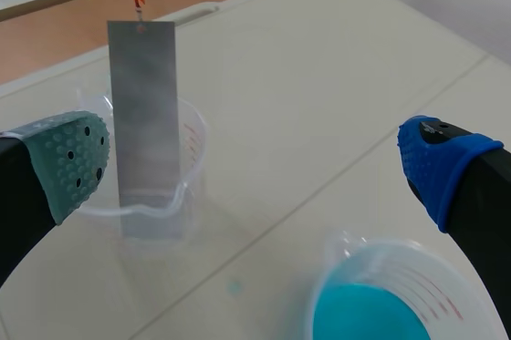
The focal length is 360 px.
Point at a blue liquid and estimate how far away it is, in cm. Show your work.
Pixel: (359, 312)
Endpoints: (315, 311), (411, 311)
Size in the image = 411 - 315 = 96 px
Physical size ~ 5.7 cm
Distance from the camera = focal length * physical size / size in the image = 360 * 5.7 / 96 = 21.4 cm
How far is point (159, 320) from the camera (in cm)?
22.3
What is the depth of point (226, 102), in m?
0.349
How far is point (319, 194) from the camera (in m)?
0.292
